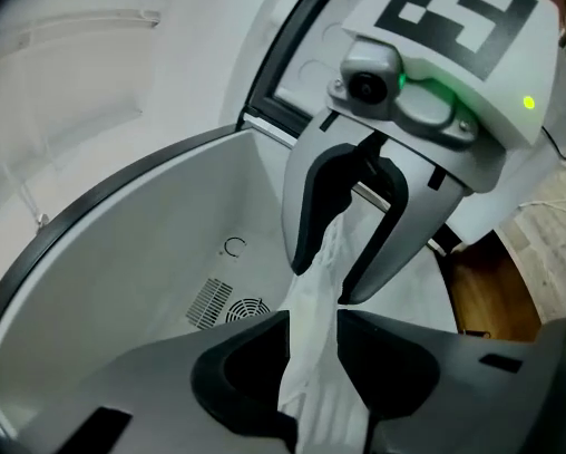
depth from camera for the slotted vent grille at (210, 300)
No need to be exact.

277 millimetres

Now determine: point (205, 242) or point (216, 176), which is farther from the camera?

point (205, 242)

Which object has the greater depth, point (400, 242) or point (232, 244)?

point (232, 244)

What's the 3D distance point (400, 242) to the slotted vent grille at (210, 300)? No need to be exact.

301 millimetres

